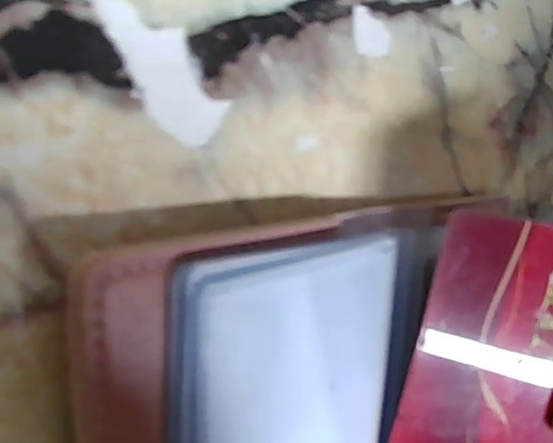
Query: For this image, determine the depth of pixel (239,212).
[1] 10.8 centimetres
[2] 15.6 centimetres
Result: [1]
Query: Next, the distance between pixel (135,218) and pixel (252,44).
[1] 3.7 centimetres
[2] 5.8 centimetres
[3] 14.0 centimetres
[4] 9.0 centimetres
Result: [1]
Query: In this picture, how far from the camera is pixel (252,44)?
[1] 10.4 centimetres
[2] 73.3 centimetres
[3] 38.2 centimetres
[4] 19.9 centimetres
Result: [1]
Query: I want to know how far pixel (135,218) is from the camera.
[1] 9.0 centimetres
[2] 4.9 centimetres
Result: [1]
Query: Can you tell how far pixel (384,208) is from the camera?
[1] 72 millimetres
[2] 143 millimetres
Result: [2]
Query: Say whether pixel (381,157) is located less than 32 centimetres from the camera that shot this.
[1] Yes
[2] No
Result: [1]
